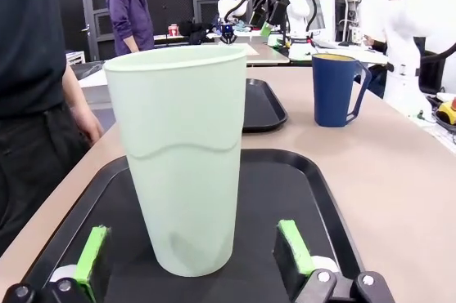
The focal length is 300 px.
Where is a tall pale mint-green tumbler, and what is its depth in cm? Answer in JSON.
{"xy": [178, 97], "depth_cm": 14.6}
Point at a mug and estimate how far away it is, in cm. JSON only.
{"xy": [335, 71], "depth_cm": 41.9}
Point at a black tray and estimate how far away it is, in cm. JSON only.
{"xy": [282, 185], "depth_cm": 31.9}
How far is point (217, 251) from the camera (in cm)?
21.0
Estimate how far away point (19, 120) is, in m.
0.350
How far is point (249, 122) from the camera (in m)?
0.499
